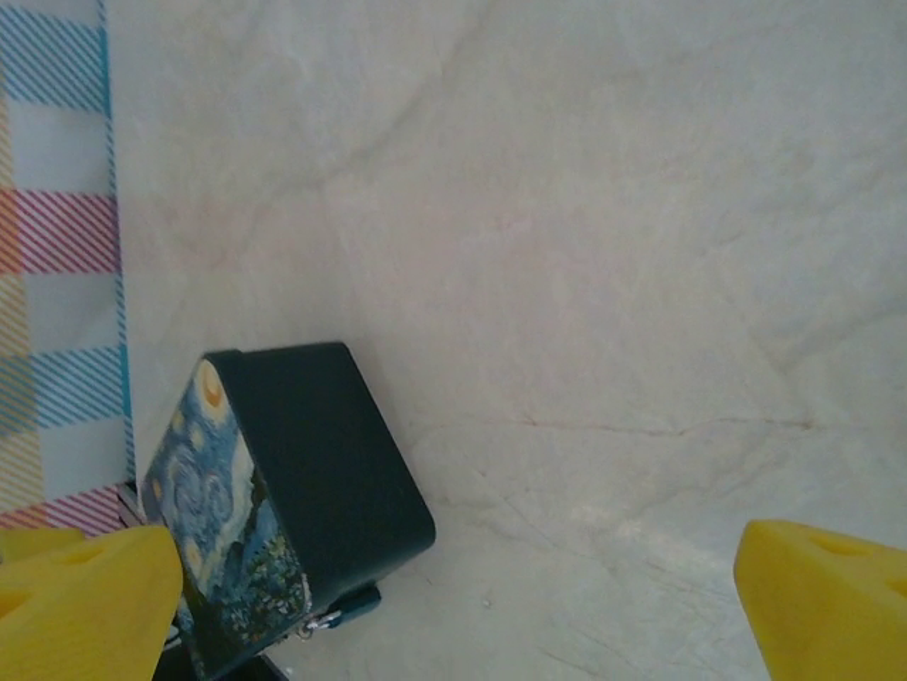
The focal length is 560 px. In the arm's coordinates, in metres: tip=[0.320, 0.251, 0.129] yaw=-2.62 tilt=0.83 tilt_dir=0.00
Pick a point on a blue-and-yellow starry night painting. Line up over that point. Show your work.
Blue-and-yellow starry night painting: at (203, 488)
Where the gripper would land: (707, 427)
Gap right in the picture ≈ -0.222 m
Gap up in the picture ≈ -0.053 m
Picture right, in the arm's axes = (cos(yaw), sin(yaw)) = (cos(-2.62), sin(-2.62)) = (-0.867, -0.498)
Picture up, in the arm's axes = (-sin(yaw), cos(yaw)) = (0.498, -0.867)
Move = gap right × picture right + gap up × picture up = -0.222 × (-0.867, -0.498) + (-0.053) × (0.498, -0.867) = (0.166, 0.157) m
New position = tip + move = (0.320, 0.251) + (0.166, 0.157) = (0.486, 0.408) m
Distance to move = √(0.166² + 0.157²) = 0.228 m
Already lined up (within 0.02 m)? 0.228 ≥ 0.02, so no
